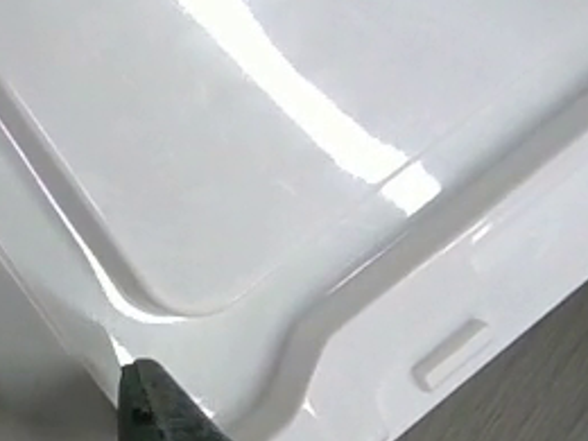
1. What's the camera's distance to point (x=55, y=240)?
17.0 cm
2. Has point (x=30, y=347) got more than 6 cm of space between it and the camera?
Yes
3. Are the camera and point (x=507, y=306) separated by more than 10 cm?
Yes
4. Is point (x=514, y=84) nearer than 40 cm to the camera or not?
Yes
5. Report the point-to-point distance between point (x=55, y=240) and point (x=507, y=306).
8.8 cm
